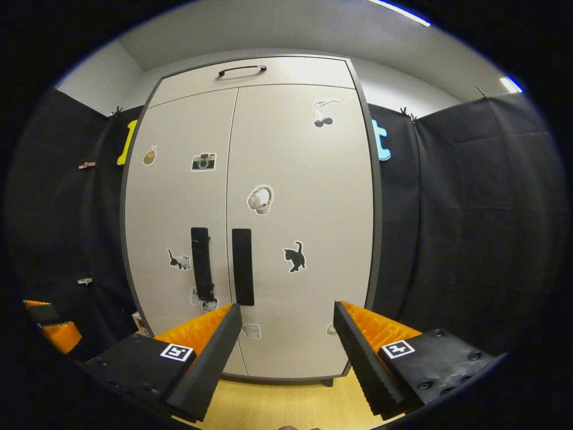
From the viewpoint of this photo, the spot at pixel (141,212) is 30.0 cm away.
In this image, the depth of the spot at pixel (324,115) is roughly 30.1 cm.
The cabinet @ (248,221) is at a depth of 30.2 cm.
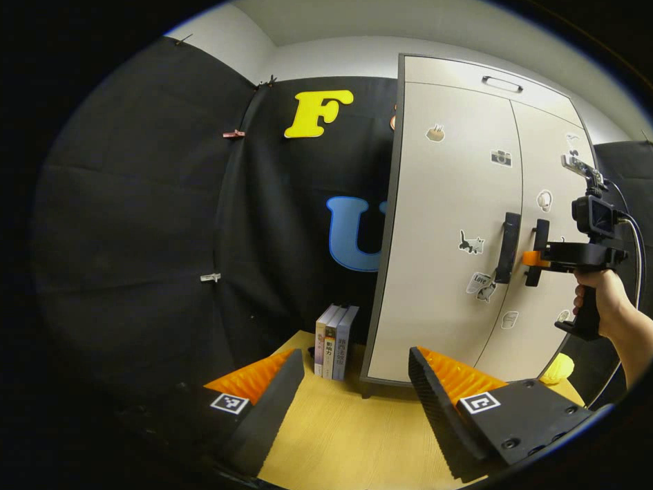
From the viewpoint of this photo, the spot at pixel (240,222) is 86.1 cm away.
In this image, the depth of the spot at pixel (326,86) is roughly 76.5 cm.
The spot at pixel (499,269) is at a depth of 29.7 cm.
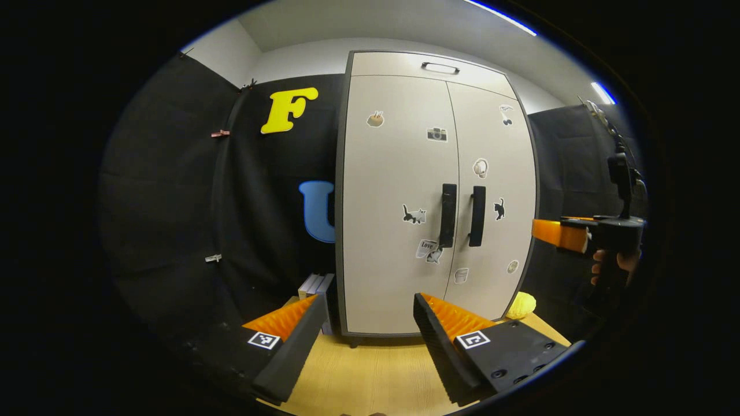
From the viewpoint of this photo, the spot at pixel (434,257) is 38.5 cm away.
In this image, the depth of the tall pale-grey double-door shoe cabinet @ (430,190) is roughly 37.1 cm.
The spot at pixel (319,73) is at a depth of 72.8 cm.
